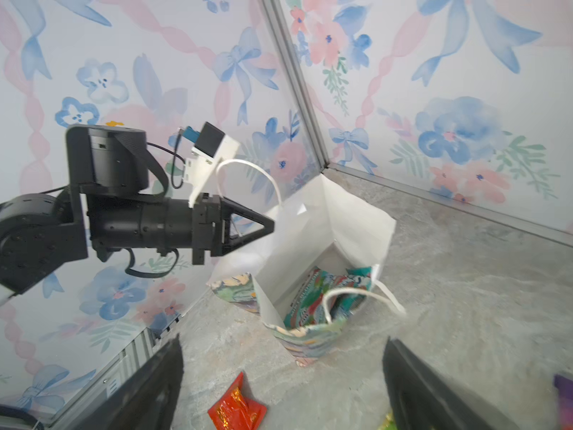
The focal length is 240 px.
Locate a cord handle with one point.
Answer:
(261, 171)

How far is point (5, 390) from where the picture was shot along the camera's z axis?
52.2 centimetres

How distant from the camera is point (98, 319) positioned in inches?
23.04

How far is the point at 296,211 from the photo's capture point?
1.122 ft

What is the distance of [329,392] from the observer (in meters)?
0.407

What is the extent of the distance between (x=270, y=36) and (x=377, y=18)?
282mm

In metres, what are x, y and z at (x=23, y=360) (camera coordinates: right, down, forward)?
(-0.577, 0.299, 0.520)

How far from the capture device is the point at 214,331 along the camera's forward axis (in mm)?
574

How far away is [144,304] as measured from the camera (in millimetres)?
644

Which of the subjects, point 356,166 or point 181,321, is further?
point 356,166

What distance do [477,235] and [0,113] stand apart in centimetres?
85.5

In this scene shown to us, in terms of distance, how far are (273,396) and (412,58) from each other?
63.0 cm

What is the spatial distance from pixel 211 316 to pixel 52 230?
453 mm

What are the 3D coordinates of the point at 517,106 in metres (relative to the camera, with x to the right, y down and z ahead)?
(0.358, -0.157, 0.378)

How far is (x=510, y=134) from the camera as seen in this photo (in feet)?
1.338

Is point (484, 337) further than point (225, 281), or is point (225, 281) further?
point (484, 337)

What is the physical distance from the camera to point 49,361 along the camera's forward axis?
0.554 metres

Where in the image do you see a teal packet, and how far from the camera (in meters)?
(315, 297), 0.449 meters

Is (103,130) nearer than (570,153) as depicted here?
Yes
